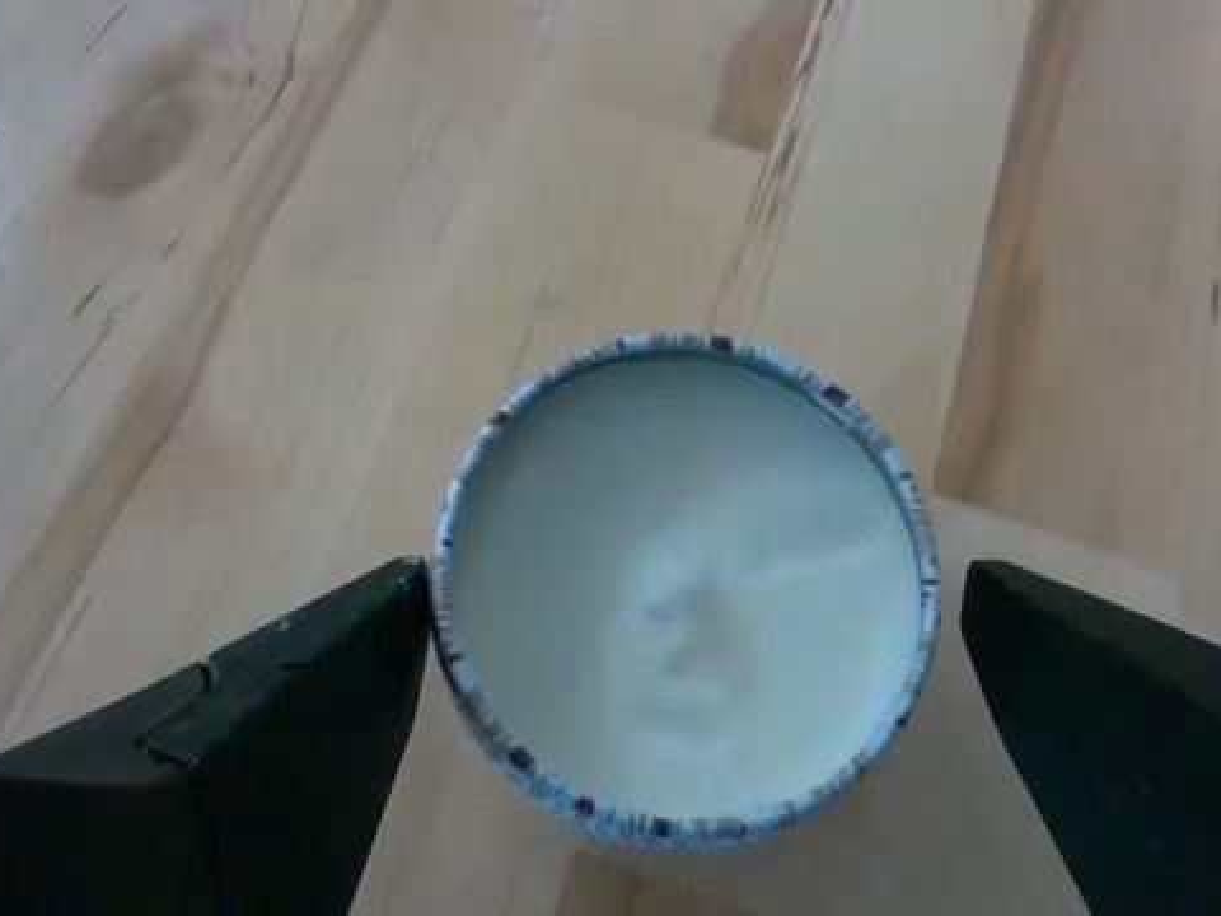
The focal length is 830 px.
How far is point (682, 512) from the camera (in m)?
0.106
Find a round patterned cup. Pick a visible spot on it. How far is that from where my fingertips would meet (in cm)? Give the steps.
Where the fingertips would meet: pixel (697, 610), depth ≈ 11.0 cm
Round patterned cup: pixel (677, 586), depth ≈ 10.5 cm
Forward = object depth - fingertip depth = 10.5 - 11.0 = -0.5 cm
Right of the fingertips ≈ -0.3 cm
Down from the fingertips ≈ -0.4 cm
Distance = sqrt(forward^2 + right^2 + down^2) = sqrt((-0.5)^2 + (-0.3)^2 + (-0.4)^2) = 0.7 cm
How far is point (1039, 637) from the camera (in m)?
0.088
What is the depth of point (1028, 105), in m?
0.171
